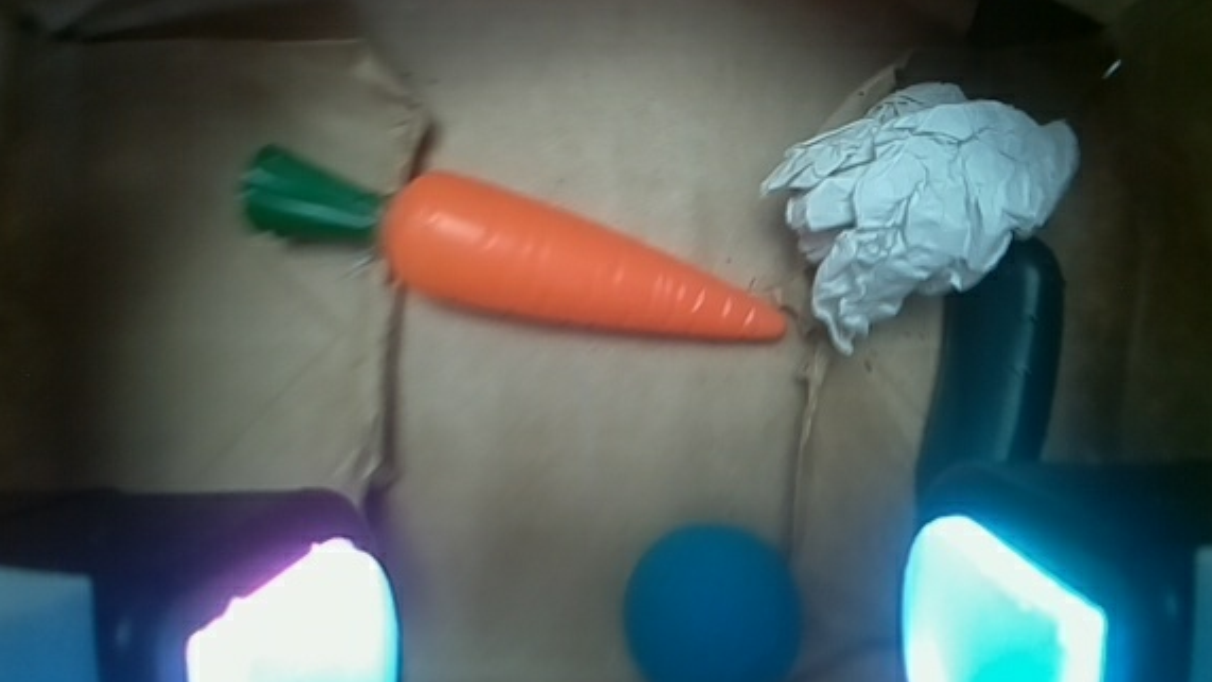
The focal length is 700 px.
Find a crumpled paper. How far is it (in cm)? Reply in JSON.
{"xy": [918, 196], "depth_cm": 12.7}
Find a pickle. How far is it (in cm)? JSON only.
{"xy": [994, 355], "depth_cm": 15.8}
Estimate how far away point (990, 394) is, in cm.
15.8
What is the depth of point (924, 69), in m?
0.160
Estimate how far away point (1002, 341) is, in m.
0.157
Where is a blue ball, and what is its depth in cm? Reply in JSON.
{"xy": [710, 615], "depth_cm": 14.4}
